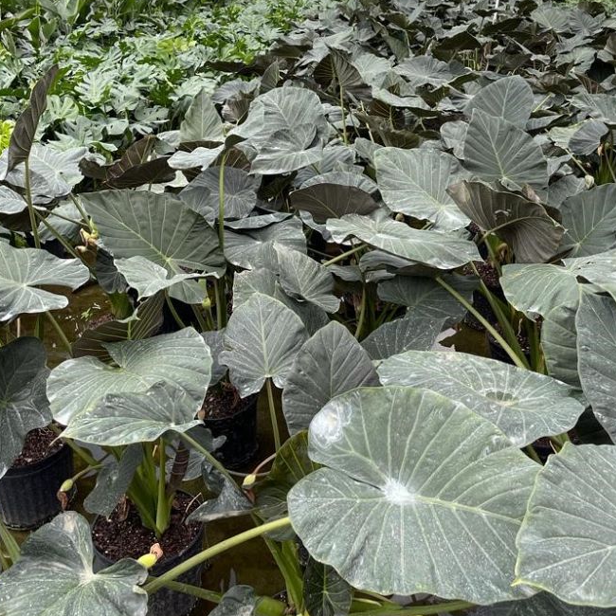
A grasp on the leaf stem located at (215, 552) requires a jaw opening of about 0.02 meters.
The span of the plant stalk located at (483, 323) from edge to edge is 0.02 meters.
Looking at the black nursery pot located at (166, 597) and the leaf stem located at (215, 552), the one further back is the black nursery pot.
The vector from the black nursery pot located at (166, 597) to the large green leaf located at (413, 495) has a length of 1.11 meters.
